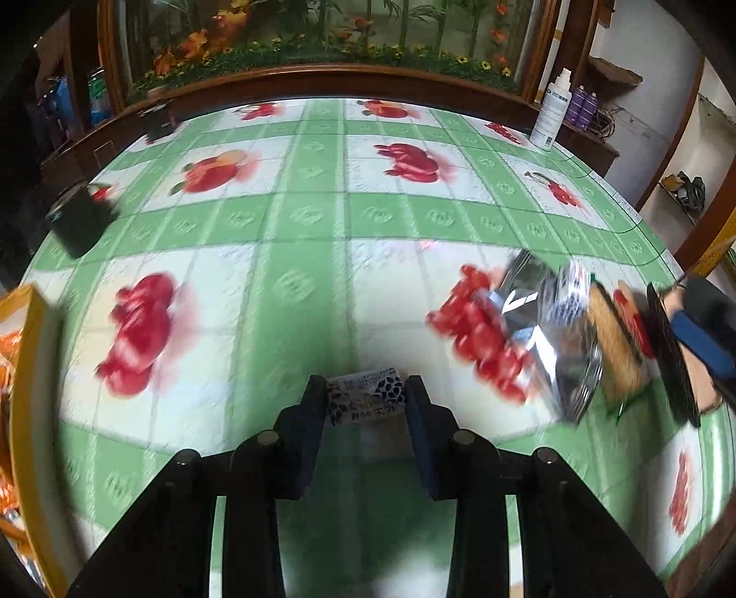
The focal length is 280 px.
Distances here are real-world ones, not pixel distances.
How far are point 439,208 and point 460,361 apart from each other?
0.441 ft

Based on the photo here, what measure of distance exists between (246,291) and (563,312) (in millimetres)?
185

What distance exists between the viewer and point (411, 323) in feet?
0.508

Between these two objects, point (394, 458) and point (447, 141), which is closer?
point (394, 458)

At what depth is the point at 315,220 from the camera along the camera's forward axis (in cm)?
19.7

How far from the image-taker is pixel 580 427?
12.4cm

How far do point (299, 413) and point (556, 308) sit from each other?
142 millimetres

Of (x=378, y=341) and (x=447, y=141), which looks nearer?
(x=378, y=341)

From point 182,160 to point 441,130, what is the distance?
1.142ft

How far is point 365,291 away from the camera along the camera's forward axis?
0.164m

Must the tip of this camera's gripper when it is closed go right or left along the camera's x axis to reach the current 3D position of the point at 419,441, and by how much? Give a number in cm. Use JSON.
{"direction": "right", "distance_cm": 1.9}

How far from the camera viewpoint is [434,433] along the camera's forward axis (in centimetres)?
8.2

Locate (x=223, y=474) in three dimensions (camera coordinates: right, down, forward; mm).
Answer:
(-42, 49, 66)

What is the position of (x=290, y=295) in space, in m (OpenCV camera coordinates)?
(-0.043, -0.008, 0.158)

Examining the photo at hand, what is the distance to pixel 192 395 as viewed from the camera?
12.0 cm

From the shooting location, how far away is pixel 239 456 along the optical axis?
0.222ft

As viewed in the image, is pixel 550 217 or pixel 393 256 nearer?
pixel 393 256

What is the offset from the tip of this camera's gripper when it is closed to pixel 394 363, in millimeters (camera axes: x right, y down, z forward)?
(15, -8, 10)

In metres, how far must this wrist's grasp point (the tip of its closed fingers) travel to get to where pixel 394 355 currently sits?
0.023

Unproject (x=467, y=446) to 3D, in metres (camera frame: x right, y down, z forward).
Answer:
(0.030, 0.041, 0.073)

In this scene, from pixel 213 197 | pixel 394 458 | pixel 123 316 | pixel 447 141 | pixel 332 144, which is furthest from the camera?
pixel 447 141

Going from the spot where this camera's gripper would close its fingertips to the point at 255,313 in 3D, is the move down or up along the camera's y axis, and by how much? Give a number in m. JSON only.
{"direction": "up", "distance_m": 0.033}

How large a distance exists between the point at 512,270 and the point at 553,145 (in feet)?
1.529

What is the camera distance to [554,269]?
0.196 metres

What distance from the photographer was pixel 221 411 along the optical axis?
0.118 m

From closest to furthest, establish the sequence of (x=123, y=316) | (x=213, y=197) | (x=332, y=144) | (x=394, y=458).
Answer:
(x=394, y=458) < (x=123, y=316) < (x=213, y=197) < (x=332, y=144)

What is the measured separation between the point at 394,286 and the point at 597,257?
232 mm
